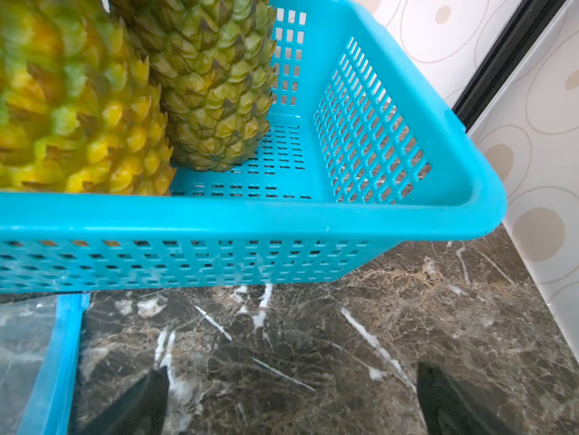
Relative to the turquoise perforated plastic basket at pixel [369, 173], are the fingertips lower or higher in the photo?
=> Lower.
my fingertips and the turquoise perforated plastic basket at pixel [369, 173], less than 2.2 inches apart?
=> No.
